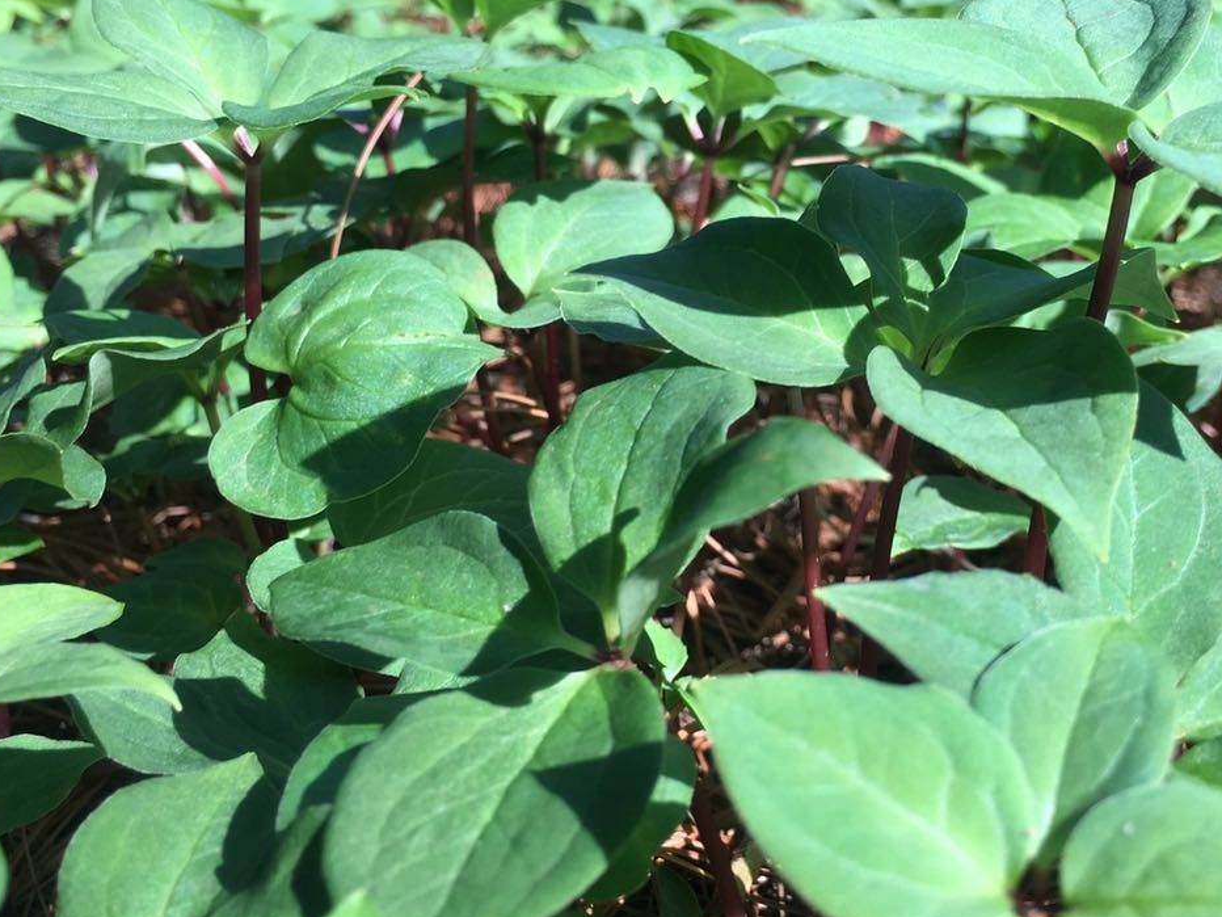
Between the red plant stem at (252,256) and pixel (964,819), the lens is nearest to pixel (964,819).
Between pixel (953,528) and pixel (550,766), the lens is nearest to pixel (550,766).
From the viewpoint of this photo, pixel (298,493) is 35.4 cm away.
